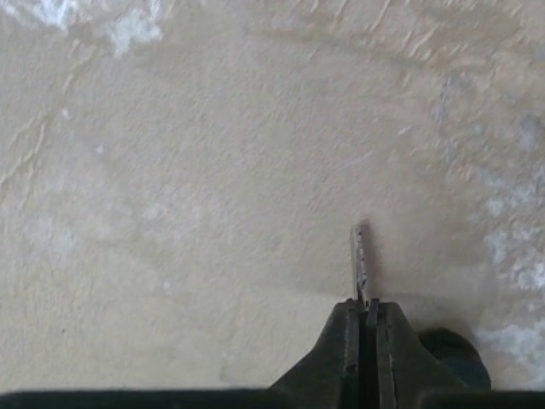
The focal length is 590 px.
estimated 3D distance, the key at (361, 258) to the surface at (510, 210): 0.04 m.
farther from camera (the key at (361, 258) vs the surface at (85, 380)): The surface at (85, 380).
farther-by the surface at (93, 376) vs the surface at (368, 217): 0.04 m.
the surface at (129, 376) distance from lens: 0.19 m.
the surface at (185, 217) depth value: 0.16 m.
the surface at (211, 125) distance to camera: 0.15 m.
sensor-to-surface at (510, 210) distance: 0.14 m.
